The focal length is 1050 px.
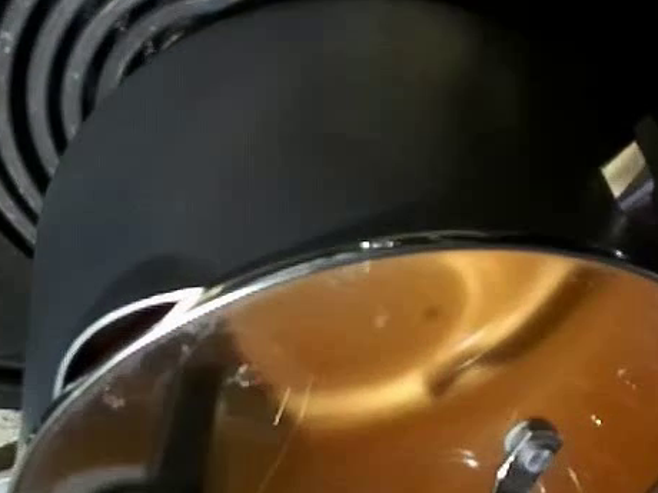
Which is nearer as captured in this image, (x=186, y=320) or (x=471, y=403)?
(x=186, y=320)

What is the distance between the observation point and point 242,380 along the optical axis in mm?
430

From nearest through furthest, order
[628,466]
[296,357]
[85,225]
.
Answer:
[85,225] < [628,466] < [296,357]

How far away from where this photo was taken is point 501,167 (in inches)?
10.31

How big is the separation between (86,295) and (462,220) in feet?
0.325

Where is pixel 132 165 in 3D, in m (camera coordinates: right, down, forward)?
(-0.055, -0.023, 0.295)

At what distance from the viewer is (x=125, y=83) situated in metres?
0.332

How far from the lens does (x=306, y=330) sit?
16.98 inches

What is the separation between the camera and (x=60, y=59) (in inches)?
13.96

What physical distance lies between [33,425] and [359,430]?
0.203 m

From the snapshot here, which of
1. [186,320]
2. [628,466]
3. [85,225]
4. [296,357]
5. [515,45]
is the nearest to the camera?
[186,320]

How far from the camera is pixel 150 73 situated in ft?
1.067

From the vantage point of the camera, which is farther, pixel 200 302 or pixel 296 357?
pixel 296 357

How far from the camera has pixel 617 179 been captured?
0.278 m

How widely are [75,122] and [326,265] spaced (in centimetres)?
16.7

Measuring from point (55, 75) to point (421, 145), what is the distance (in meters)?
0.153

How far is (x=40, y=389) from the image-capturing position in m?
0.271

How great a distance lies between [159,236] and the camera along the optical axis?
0.262 meters

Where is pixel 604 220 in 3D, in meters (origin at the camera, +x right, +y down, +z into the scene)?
(0.068, -0.006, 0.262)

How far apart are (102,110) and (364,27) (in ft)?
0.288

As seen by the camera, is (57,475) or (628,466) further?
(628,466)

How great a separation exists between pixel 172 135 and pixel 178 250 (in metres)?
0.051

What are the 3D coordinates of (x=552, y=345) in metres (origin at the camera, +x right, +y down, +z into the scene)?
(0.090, 0.040, 0.421)
